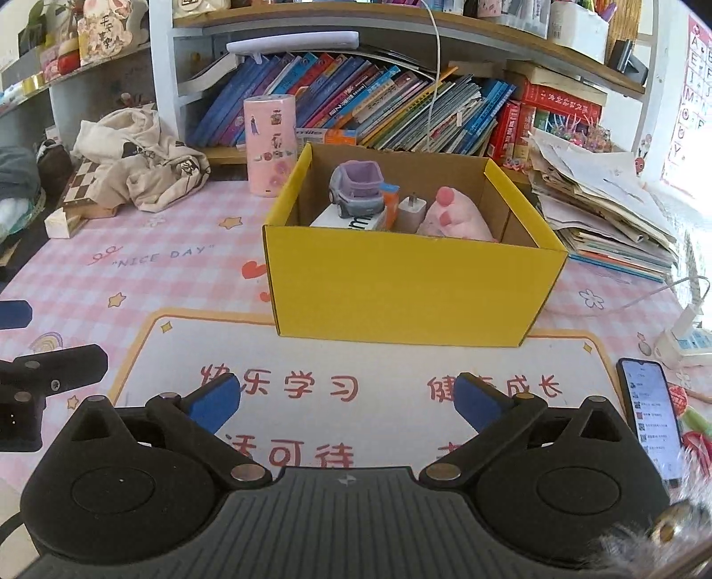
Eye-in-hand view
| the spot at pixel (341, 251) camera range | 240 mm |
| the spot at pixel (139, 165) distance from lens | 478 mm |
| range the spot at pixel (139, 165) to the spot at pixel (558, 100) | 831 mm |
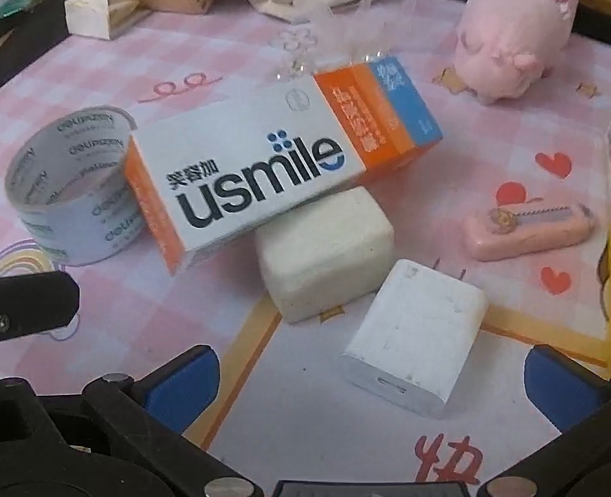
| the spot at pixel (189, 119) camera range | 187 mm |
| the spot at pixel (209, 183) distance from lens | 183 mm |
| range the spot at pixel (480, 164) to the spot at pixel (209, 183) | 170 mm |
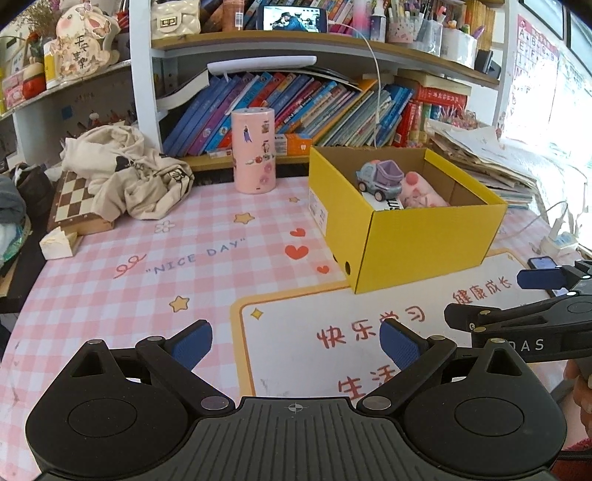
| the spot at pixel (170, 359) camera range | 78 mm |
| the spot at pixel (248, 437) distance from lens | 49 mm |
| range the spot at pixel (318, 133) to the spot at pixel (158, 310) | 553 mm |
